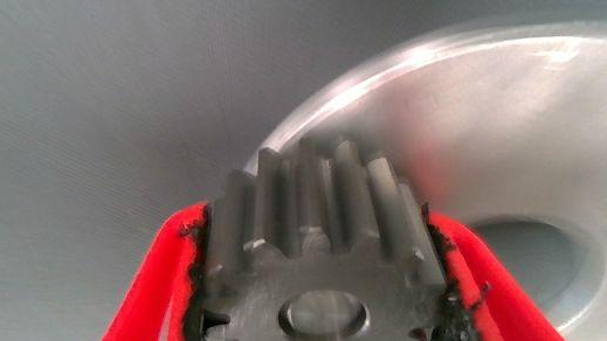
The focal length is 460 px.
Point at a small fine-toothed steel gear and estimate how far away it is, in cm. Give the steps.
Pixel: (326, 280)
Endpoints: (206, 259), (439, 265)
Apparent span = √((439 - 206)² + (265 - 259)²) = 233 px
Physical span ≈ 3.8 cm
Distance from the camera = focal length · physical span / apparent span = 460 · 3.8 / 233 = 7.5 cm
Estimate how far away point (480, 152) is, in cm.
9.7
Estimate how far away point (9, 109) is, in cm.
9.9
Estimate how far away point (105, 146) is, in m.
0.104
